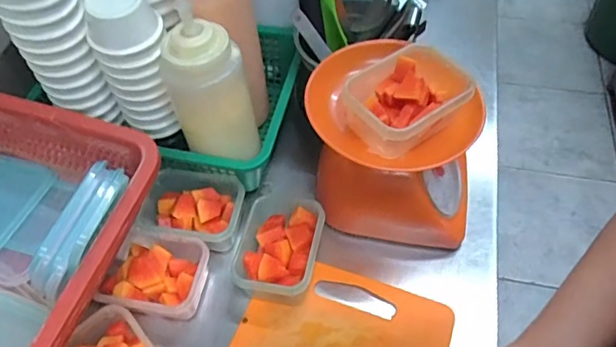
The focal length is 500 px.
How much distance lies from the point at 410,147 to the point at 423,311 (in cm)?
17.2

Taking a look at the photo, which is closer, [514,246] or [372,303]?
[372,303]

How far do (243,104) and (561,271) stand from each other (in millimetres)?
1213

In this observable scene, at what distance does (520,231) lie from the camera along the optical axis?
1.46 m

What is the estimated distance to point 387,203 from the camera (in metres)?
0.51

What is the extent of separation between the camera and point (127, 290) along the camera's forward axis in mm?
487

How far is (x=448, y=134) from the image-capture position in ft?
1.55

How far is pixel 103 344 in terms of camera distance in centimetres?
47.0

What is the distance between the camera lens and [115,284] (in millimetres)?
512

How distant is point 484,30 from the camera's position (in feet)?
2.55

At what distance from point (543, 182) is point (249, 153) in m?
1.30

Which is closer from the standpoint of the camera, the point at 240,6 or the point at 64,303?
the point at 64,303

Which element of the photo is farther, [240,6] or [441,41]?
[441,41]

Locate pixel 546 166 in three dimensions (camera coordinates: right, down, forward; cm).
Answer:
(76.6, -2.4, 161.2)

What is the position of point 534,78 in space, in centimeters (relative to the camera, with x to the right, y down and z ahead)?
(79.1, -33.0, 175.7)

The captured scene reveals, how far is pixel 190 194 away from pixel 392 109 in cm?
24.4

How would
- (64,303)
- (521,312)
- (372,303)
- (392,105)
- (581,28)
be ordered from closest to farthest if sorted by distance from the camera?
(64,303)
(392,105)
(372,303)
(521,312)
(581,28)

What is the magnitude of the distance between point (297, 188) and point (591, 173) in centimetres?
133.1

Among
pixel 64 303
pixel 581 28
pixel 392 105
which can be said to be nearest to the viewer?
pixel 64 303

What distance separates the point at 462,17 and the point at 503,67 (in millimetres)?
1239

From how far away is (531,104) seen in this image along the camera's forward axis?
66.88 inches

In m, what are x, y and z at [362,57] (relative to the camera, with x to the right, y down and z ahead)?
(0.055, -0.117, 0.508)

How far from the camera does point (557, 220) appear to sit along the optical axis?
150.4 centimetres
